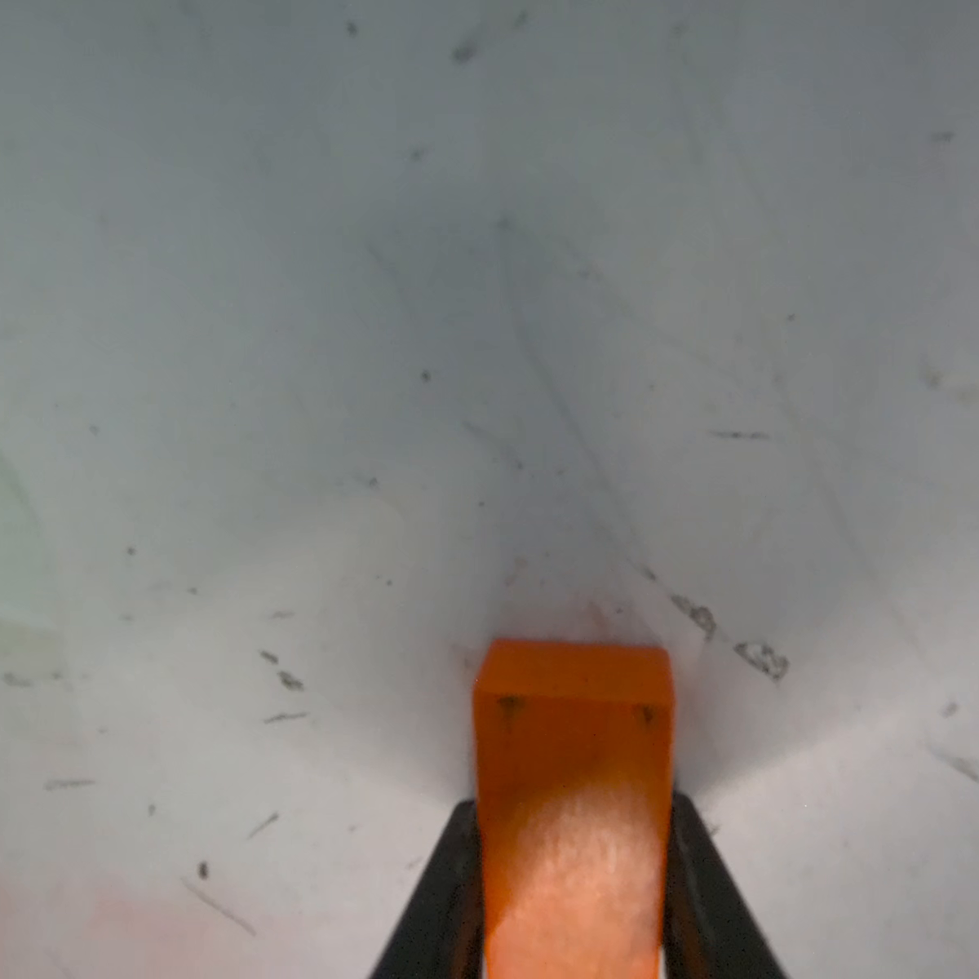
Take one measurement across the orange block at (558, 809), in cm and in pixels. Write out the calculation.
Physical size ≈ 2.7 cm
Opposite edges: (478, 809), (670, 809)
Size in the image = 670 - 478 = 192 px
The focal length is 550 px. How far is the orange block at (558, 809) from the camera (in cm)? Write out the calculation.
Distance from the camera = focal length × physical size / size in the image = 550 × 2.7 / 192 = 7.7 cm
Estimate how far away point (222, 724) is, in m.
0.10
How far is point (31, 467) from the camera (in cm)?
9.2
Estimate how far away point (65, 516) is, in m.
0.09
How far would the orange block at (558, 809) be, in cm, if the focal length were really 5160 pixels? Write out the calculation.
Distance from the camera = focal length × physical size / size in the image = 5160 × 2.7 / 192 = 72.6 cm
